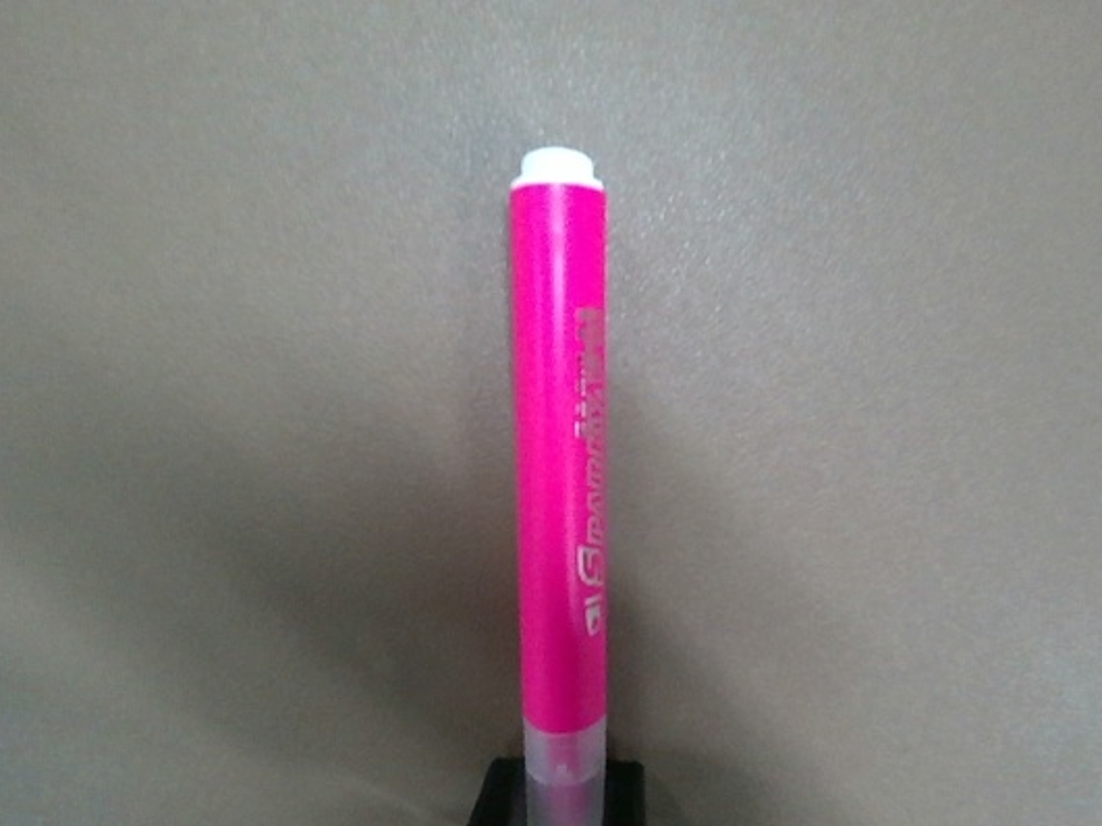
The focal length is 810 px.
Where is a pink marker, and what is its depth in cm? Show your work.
Location: (559, 206)
Opposite edges: (520, 528), (605, 527)
Size in pixels = sqrt((605 - 520)**2 + (528 - 527)**2) = 85 px
Real size ~ 1.3 cm
Depth = focal length * real size / size in pixels = 810 * 1.3 / 85 = 12.4 cm
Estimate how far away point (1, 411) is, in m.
0.13
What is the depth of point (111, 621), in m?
0.14
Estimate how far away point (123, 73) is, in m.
0.12
